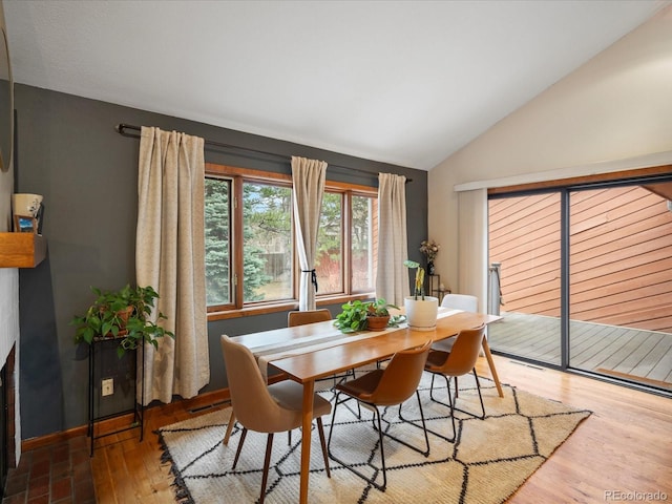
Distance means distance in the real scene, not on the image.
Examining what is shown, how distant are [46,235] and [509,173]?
435cm

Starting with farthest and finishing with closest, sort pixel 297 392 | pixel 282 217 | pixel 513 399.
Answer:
1. pixel 282 217
2. pixel 513 399
3. pixel 297 392

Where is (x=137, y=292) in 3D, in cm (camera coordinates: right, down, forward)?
(-139, 28, 255)

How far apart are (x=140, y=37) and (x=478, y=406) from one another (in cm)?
357

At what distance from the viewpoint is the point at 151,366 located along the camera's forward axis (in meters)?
2.66

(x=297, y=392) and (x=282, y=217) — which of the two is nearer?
(x=297, y=392)

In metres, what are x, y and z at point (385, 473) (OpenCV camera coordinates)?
(0.29, 1.27, 2.09)

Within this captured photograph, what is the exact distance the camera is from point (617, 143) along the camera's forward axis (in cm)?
341

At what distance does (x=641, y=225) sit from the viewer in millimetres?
3408

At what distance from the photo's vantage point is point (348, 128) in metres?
3.67

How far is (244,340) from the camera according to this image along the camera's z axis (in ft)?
7.68

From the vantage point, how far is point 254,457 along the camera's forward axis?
2.27 meters

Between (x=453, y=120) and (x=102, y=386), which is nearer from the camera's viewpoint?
(x=102, y=386)

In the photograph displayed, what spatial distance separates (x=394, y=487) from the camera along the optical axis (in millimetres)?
1990

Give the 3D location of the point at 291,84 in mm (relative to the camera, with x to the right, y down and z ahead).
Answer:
(-357, -1341, 2912)

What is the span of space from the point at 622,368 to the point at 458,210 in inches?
92.7

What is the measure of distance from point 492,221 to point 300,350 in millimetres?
3296

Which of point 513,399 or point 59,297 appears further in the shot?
point 513,399

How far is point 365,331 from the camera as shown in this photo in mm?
2594

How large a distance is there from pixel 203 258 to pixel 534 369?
140 inches

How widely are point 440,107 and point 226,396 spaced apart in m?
3.46

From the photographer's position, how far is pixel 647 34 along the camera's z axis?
3.26 meters

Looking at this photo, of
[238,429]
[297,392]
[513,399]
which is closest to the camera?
[297,392]
